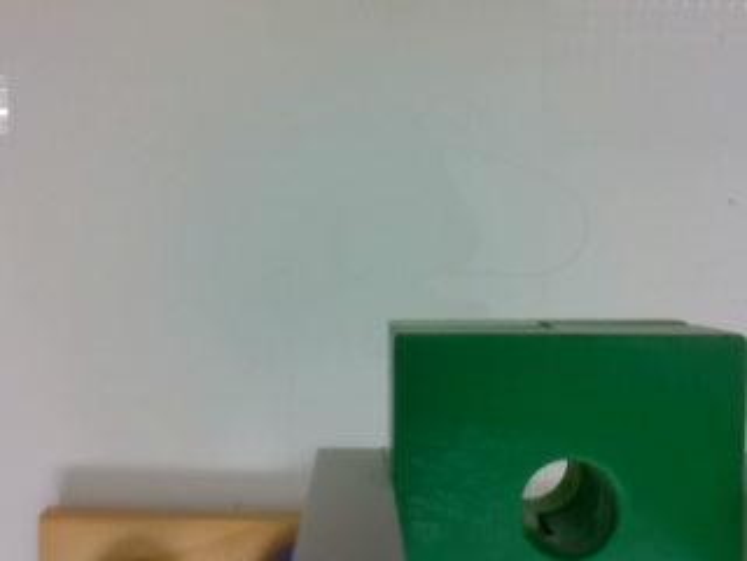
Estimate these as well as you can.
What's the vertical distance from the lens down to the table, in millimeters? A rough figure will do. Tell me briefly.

It's 364 millimetres up.

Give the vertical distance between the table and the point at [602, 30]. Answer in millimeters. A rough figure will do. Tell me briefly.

It's 0 millimetres up.

